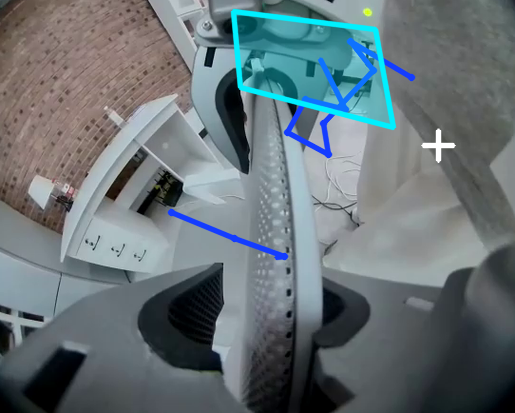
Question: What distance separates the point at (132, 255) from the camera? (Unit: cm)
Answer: Around 84.6 centimetres.

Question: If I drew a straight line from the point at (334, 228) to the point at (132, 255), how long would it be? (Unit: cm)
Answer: Around 140.9 centimetres.

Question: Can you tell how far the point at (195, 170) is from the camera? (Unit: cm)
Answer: Around 126.0 centimetres.

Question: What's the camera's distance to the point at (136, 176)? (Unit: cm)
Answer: Around 99.4 centimetres.

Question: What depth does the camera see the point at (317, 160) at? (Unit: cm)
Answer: Around 102.0 centimetres.

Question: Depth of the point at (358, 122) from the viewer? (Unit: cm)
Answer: Around 104.7 centimetres.

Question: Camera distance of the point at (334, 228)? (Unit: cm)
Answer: Around 81.6 centimetres.

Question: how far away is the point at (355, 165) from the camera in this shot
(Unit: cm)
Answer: Around 91.5 centimetres.

